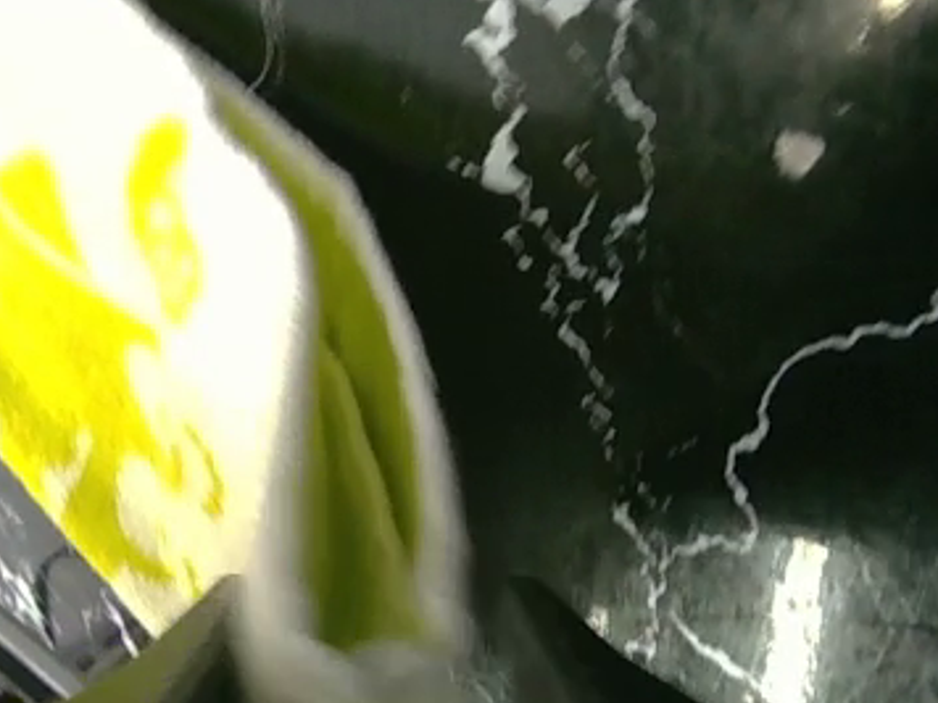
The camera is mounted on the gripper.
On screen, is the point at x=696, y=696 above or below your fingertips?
below
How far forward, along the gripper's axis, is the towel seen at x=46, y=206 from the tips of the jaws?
67 millimeters
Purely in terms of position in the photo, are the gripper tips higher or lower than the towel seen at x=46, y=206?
lower
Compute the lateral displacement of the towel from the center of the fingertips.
left by 58 millimeters
